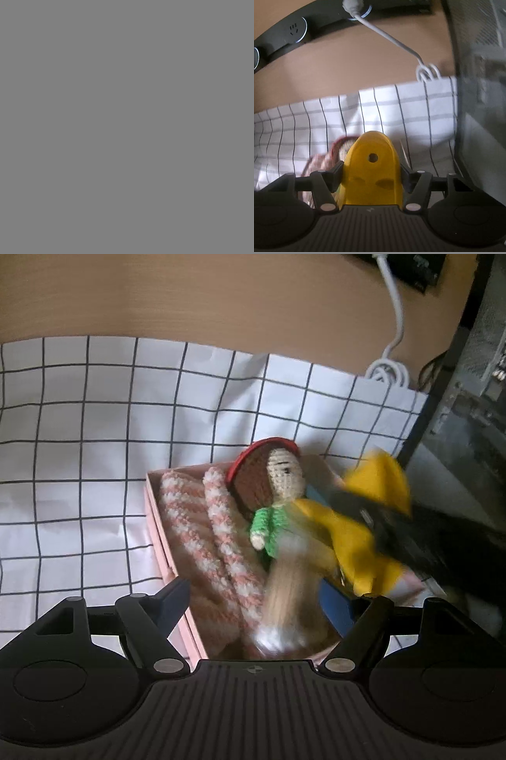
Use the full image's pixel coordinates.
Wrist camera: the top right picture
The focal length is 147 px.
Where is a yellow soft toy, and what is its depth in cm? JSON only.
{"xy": [372, 174], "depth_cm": 11.3}
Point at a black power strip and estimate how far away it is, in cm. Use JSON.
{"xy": [277, 44], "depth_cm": 23.9}
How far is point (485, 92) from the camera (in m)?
0.135
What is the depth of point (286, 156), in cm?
33.3
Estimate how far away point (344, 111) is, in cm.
32.0
